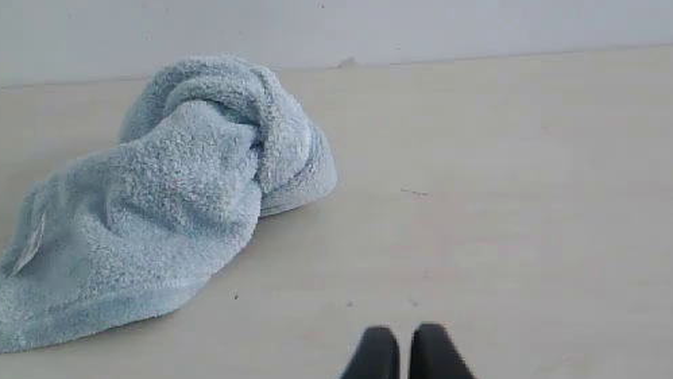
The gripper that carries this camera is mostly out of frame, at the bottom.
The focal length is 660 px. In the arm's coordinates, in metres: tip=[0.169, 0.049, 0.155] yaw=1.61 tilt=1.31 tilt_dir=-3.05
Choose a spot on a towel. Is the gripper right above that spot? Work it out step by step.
Towel: pixel (170, 189)
Spot straight below the gripper: below the picture
Error right in the picture ≈ -0.149 m
Error up in the picture ≈ 0.227 m
Picture right, in the arm's axes = (cos(yaw), sin(yaw)) = (cos(1.61), sin(1.61)) = (-0.039, 0.999)
Picture up, in the arm's axes = (-sin(yaw), cos(yaw)) = (-0.999, -0.039)
Move = error right · picture right + error up · picture up = -0.149 · (-0.039, 0.999) + 0.227 · (-0.999, -0.039) = (-0.221, -0.158) m
Target = tip + move = (0.169, 0.049) + (-0.221, -0.158) = (-0.052, -0.109) m
Length of the move = √((-0.221)² + (-0.158)²) = 0.272 m
Lined up (within 0.02 m)? 0.272 ≥ 0.02, so no
